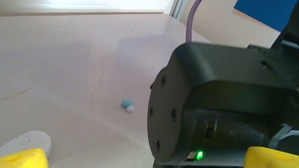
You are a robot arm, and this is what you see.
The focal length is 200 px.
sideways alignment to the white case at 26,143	Left 14 cm
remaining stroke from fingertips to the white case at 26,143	11 cm
